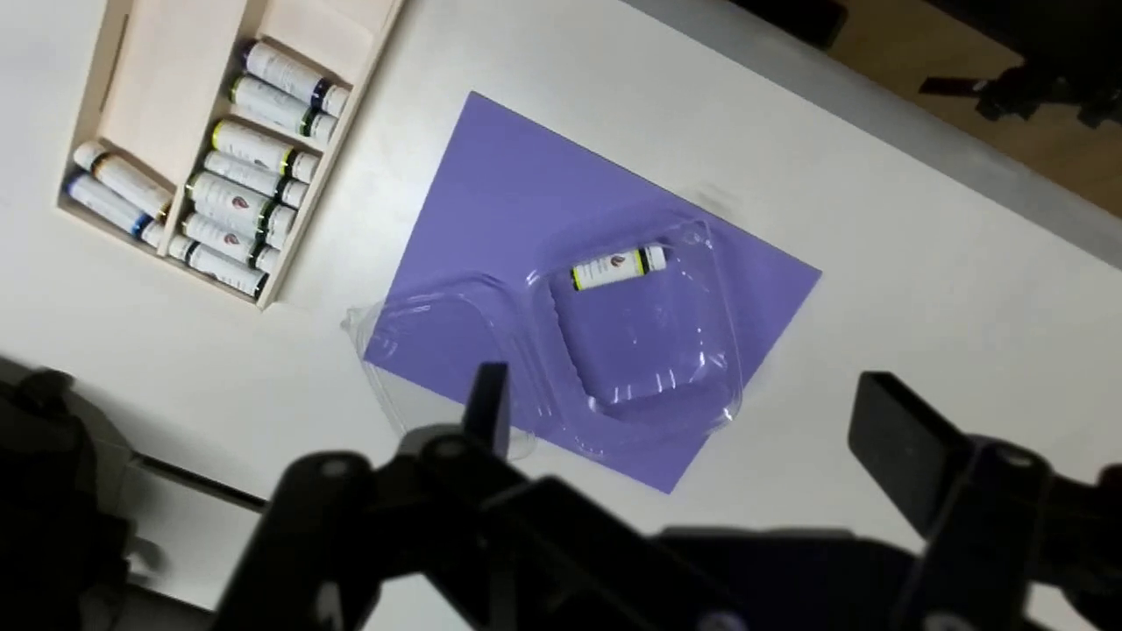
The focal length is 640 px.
width of the purple mat located at (492, 192)?

roughly 0.330 m

Tell me the distance between the table located at (790, 175) and the wooden box located at (172, 79).

roughly 0.490 m

Depth of the table located at (790, 175) from the viewer?

roughly 0.521 m

